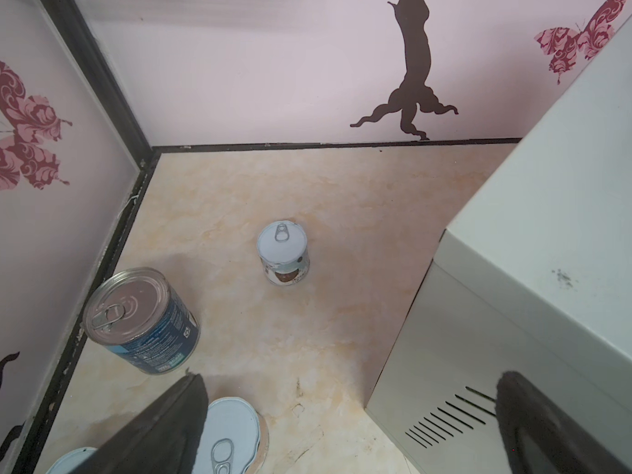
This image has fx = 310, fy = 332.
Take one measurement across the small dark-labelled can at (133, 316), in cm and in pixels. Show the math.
Physical size ≈ 12.9 cm
Edges: (107, 280), (172, 369)
Apparent size = √((172 − 107)² + (369 − 280)²) = 110 px
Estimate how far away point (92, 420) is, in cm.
36.6
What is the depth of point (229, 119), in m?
0.66
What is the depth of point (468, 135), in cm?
77.0
